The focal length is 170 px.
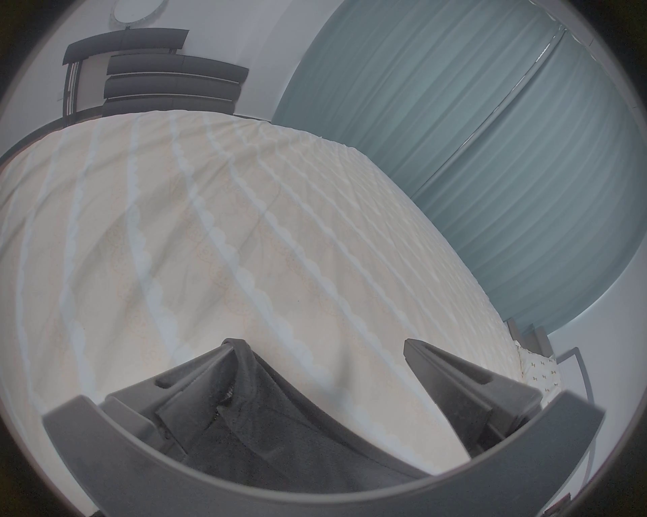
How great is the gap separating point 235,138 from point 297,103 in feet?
5.67

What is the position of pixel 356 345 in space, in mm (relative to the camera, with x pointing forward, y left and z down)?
(174, -36, 94)

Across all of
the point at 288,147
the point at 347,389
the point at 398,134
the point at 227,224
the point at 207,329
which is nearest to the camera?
the point at 207,329

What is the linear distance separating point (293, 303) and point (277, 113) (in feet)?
7.32

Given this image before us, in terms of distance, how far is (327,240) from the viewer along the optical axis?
10.03 inches

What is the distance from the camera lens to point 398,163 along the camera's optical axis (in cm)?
112.8

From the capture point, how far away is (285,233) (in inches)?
8.59

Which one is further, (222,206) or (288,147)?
(288,147)

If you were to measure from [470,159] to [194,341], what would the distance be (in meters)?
1.46

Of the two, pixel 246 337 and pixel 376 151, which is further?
pixel 376 151

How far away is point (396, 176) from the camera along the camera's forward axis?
46.18 inches

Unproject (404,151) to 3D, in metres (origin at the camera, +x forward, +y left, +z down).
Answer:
(1.070, -0.589, -0.768)

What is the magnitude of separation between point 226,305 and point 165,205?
0.428ft

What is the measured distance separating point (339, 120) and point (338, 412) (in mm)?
1747

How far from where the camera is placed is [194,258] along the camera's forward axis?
13.7 centimetres

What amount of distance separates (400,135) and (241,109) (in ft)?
5.20

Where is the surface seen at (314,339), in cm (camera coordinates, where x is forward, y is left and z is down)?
(15.5, 0.8, 7.6)

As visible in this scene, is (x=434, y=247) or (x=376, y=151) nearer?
(x=434, y=247)

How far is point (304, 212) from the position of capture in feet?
0.87

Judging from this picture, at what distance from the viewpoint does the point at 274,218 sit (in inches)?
8.75

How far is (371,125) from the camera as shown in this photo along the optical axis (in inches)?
44.65

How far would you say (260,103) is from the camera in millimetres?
1422

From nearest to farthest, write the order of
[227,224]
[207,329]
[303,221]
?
[207,329] < [227,224] < [303,221]
